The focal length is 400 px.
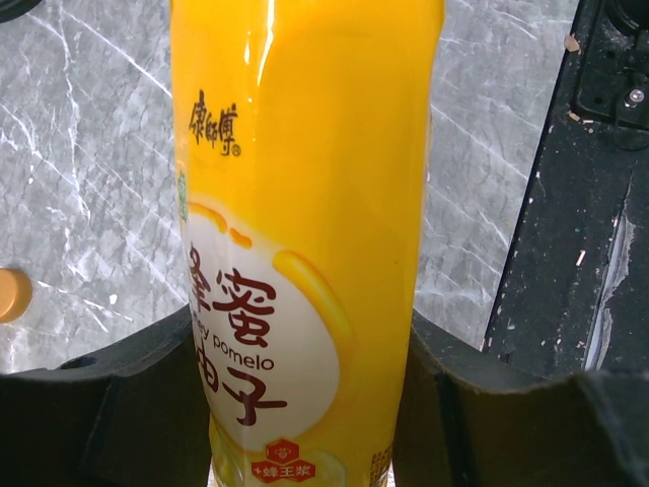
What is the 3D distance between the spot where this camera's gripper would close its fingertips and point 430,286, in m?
0.149

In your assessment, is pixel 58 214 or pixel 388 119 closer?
pixel 388 119

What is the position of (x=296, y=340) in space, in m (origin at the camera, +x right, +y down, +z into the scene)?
(-0.005, 0.017, 0.070)

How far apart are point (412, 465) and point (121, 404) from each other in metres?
0.064

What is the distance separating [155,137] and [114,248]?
3.61 inches

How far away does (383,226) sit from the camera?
0.066 m

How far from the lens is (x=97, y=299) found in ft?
0.940

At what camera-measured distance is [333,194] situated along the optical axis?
0.199 feet

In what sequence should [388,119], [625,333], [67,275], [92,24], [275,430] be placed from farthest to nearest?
[92,24] > [67,275] > [625,333] > [275,430] > [388,119]

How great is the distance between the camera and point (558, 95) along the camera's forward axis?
11.70 inches

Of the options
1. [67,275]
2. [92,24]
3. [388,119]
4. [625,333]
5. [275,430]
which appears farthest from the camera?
[92,24]

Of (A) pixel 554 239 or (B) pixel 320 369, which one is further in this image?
(A) pixel 554 239

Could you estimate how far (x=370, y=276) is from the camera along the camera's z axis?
68mm

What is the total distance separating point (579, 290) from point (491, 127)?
13.2 centimetres

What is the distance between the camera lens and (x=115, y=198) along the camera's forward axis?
0.302 m

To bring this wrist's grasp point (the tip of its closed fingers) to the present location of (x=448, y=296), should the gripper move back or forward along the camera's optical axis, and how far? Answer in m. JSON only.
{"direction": "forward", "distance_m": 0.123}

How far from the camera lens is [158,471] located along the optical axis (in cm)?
8.1

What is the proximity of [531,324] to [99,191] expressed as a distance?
32.9 centimetres

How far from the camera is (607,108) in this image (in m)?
0.288

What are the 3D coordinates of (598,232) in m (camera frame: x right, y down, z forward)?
(0.192, -0.009, 0.274)

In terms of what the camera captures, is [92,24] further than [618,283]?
Yes

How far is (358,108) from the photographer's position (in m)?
0.057

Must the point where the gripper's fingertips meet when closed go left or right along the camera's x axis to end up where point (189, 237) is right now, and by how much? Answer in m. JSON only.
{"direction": "left", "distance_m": 0.019}

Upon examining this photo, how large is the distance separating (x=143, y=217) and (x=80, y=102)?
11.7 cm

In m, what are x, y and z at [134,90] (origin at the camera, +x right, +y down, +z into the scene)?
(-0.154, -0.127, 0.321)

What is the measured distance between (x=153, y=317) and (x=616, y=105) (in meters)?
0.369

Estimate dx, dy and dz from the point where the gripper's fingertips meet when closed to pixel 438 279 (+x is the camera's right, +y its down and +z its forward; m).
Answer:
(0.086, 0.005, 0.126)
